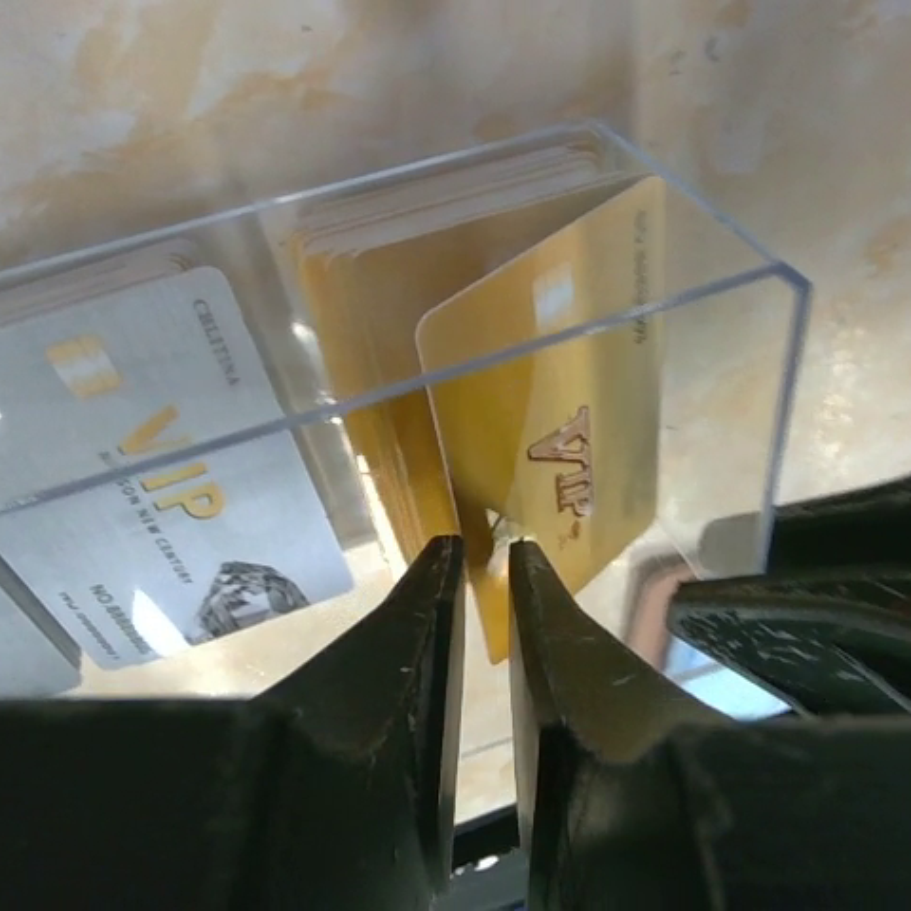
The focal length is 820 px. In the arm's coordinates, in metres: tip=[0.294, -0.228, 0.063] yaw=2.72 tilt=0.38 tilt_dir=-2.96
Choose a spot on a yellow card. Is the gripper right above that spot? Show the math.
Yellow card: at (543, 418)
Where the gripper would land: (415, 416)
Offset right in the picture ≈ 0.013 m
Offset up in the picture ≈ 0.025 m
Picture right, in the arm's axes = (cos(yaw), sin(yaw)) = (cos(2.72), sin(2.72)) = (-0.912, 0.409)
Picture up, in the arm's axes = (-sin(yaw), cos(yaw)) = (-0.409, -0.912)
Move = offset right * picture right + offset up * picture up = 0.013 * (-0.912, 0.409) + 0.025 * (-0.409, -0.912) = (-0.022, -0.017) m
Target = tip + move = (0.294, -0.228) + (-0.022, -0.017) = (0.272, -0.245) m
Distance to move = sqrt((-0.022)^2 + (-0.017)^2) = 0.028 m
Lined up (within 0.02 m)? 0.028 >= 0.02, so no
